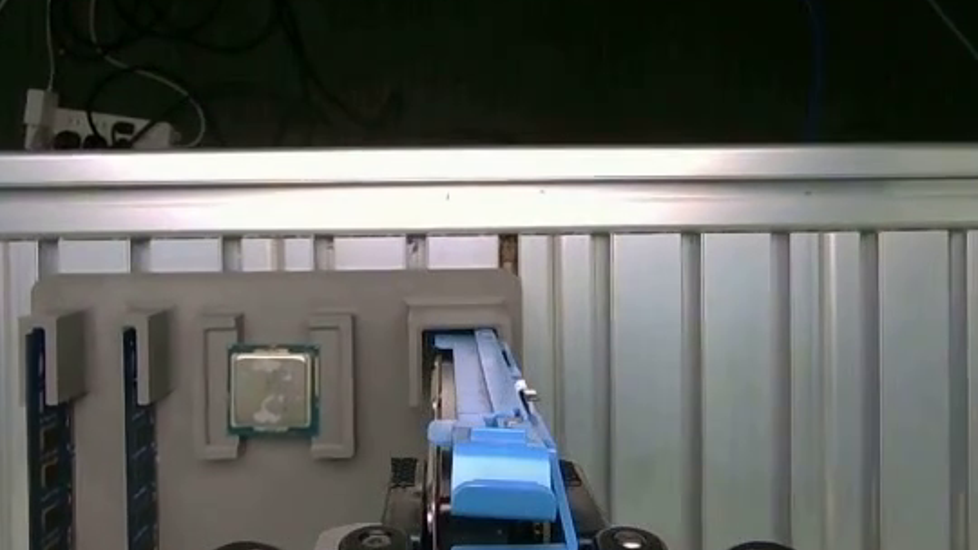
Input: how far away is the processor from the camera in this shot
Answer in a sentence.
Output: The photo places the processor at a depth of 11.4 inches.
Input: The processor — how wide is it in reality? Answer in a sentence.
Output: To grasp the processor, the gripper must open about 1.4 inches.
Input: How far away from the viewer does the grey tray sit? Answer in a sentence.
Output: Seen from the camera, the grey tray lies at a depth of 11.9 inches.
Input: What's the as-the-crow-flies distance from the disk located at (480, 377) to the processor located at (272, 391)? Answer in a sentence.
Output: distance from the disk to the processor is roughly 4.8 inches
